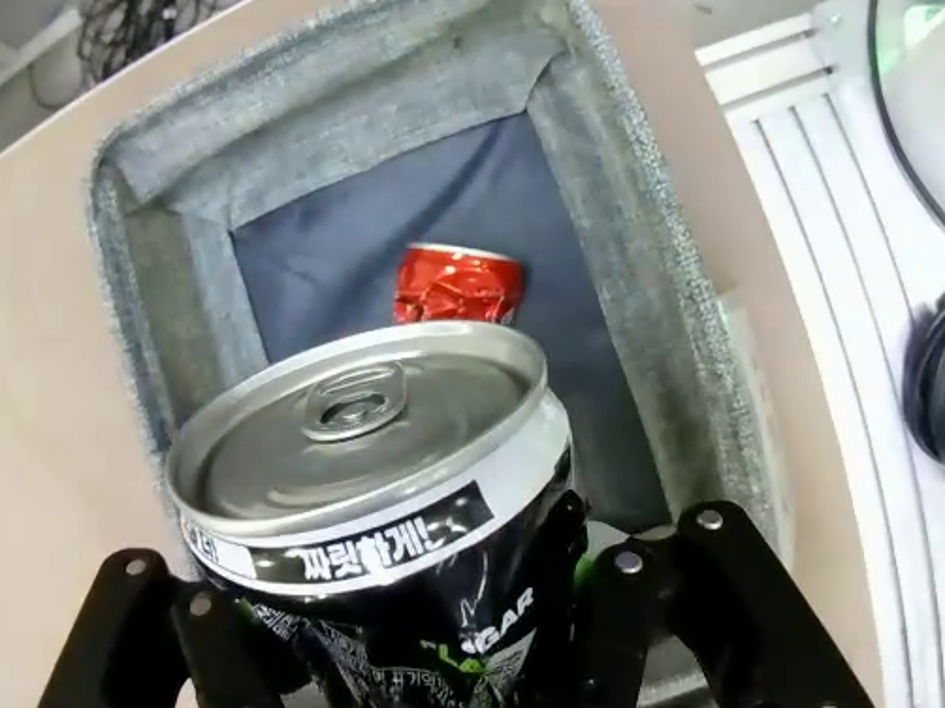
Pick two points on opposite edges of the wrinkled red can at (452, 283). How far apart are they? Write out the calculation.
Actual span ~ 5.3 cm
Edges: (396, 283), (526, 283)
Span in pixels = 526 - 396 = 130 px
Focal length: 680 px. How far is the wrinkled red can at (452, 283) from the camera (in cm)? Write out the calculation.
Distance = focal length * actual span / span in pixels = 680 * 5.3 / 130 = 27.7 cm
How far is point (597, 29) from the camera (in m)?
0.22
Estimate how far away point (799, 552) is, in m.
0.27
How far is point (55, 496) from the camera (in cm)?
37.6
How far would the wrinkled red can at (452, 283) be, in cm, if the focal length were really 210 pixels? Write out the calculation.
Distance = focal length * actual span / span in pixels = 210 * 5.3 / 130 = 8.6 cm
